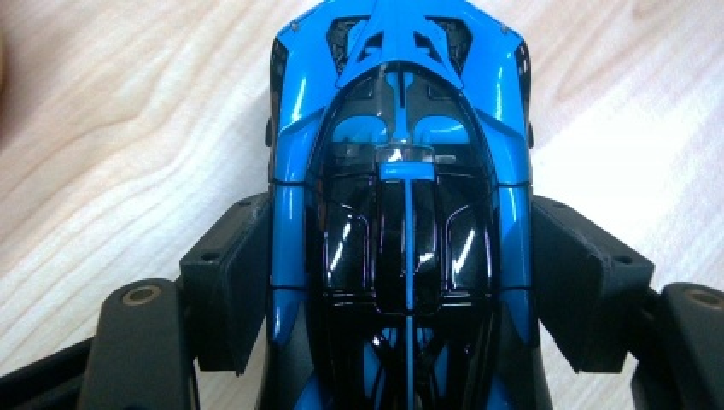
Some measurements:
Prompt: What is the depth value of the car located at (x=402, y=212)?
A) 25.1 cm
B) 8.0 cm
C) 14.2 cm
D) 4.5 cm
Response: B) 8.0 cm

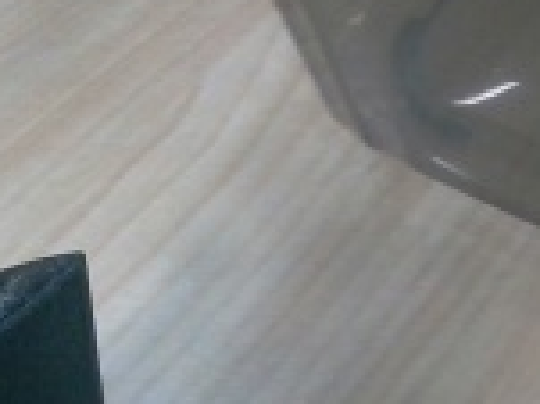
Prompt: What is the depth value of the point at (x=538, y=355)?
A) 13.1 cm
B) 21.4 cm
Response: A) 13.1 cm

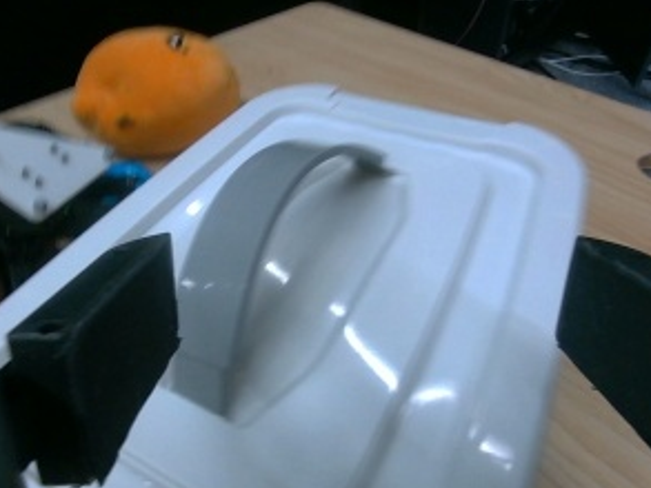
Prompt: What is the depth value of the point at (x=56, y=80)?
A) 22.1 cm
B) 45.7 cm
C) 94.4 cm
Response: C) 94.4 cm

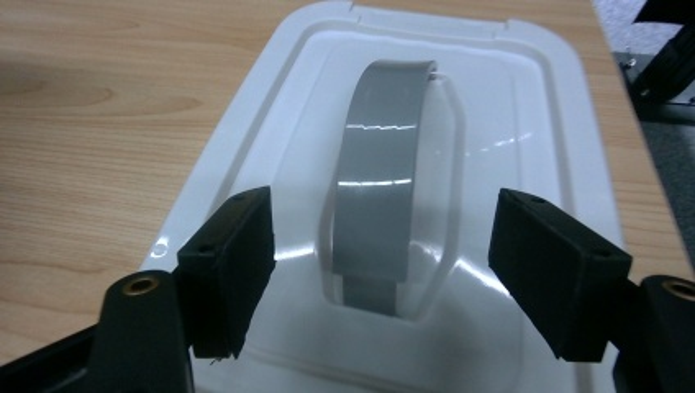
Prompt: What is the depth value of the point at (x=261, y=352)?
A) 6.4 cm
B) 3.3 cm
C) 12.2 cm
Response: C) 12.2 cm

